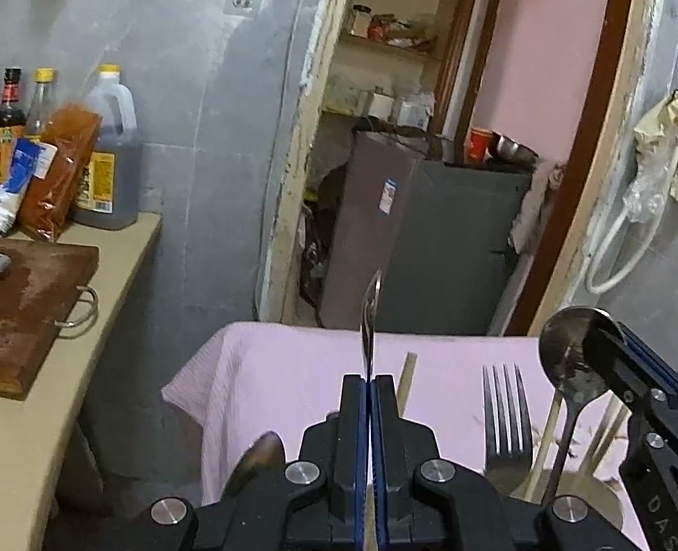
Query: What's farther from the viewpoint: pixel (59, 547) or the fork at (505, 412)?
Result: pixel (59, 547)
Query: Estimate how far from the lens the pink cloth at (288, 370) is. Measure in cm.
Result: 39.8
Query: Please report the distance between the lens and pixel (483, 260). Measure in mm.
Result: 1343
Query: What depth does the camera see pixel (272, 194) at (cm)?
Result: 74.2
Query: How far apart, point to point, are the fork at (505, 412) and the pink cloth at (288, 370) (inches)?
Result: 9.7
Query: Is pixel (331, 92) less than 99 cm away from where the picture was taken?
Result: no
